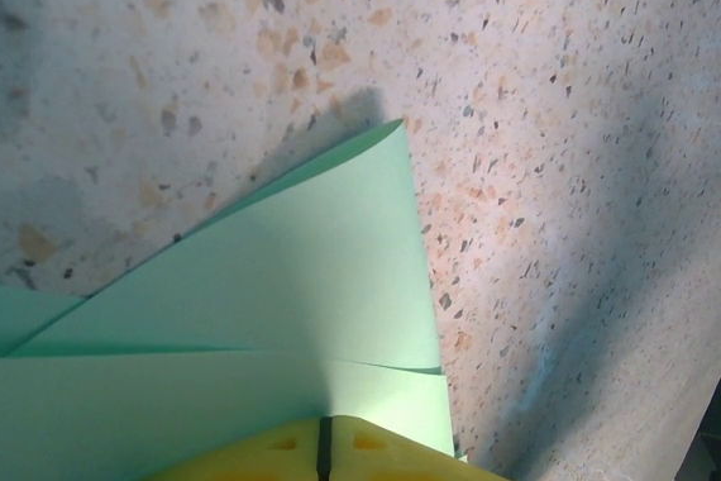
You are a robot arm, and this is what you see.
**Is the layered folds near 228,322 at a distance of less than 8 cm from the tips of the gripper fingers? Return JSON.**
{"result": true}

